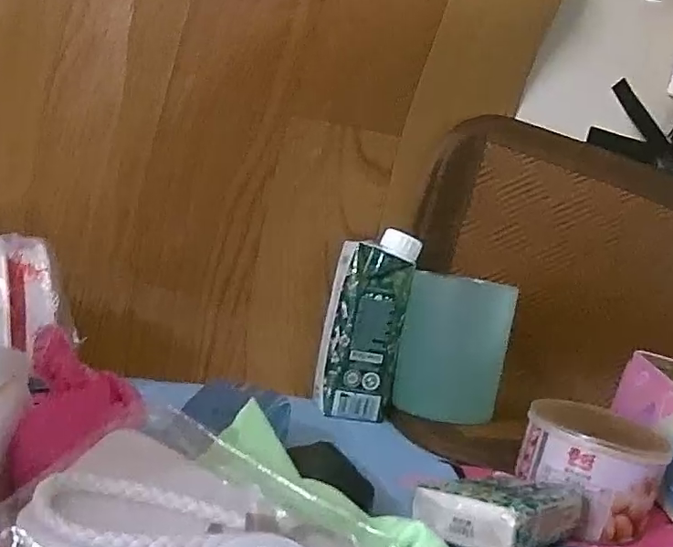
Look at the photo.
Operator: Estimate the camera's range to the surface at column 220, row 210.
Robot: 49.1 centimeters
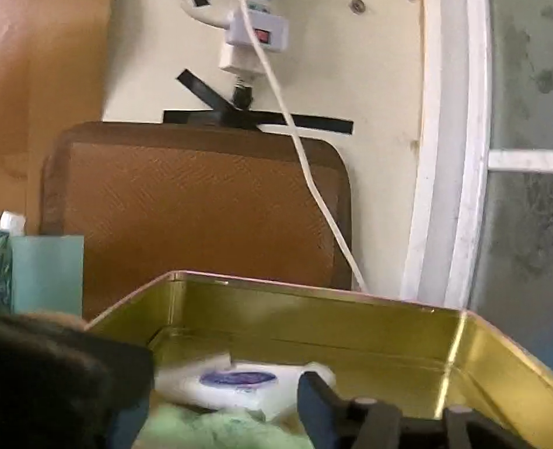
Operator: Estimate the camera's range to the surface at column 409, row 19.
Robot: 50.2 centimeters
